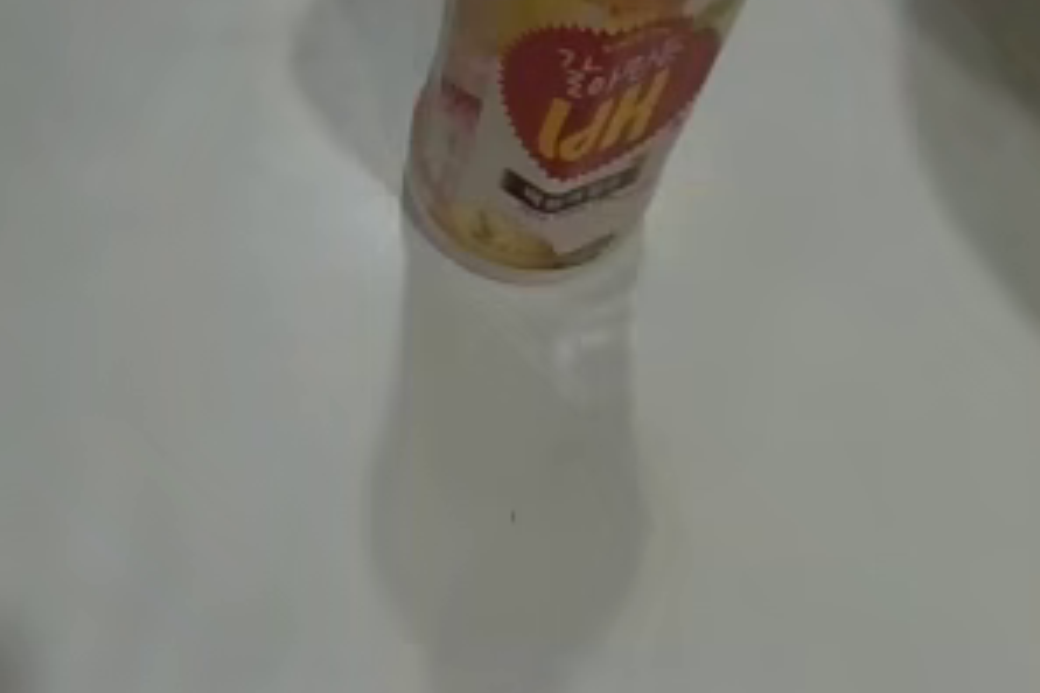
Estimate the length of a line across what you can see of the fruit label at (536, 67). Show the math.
True size ≈ 5.8 cm
Opposite edges: (443, 46), (692, 102)
Size in pixels = √((692 − 443)² + (102 − 46)²) = 255 px
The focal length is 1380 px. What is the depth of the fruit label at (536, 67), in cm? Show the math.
Depth = focal length × true size ÷ size in pixels = 1380 × 5.8 ÷ 255 = 31.4 cm
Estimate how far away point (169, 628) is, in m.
0.331
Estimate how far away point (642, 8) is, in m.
0.266
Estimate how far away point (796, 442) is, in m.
0.367
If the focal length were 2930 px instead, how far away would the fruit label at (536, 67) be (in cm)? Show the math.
Depth = focal length × true size ÷ size in pixels = 2930 × 5.8 ÷ 255 = 66.6 cm
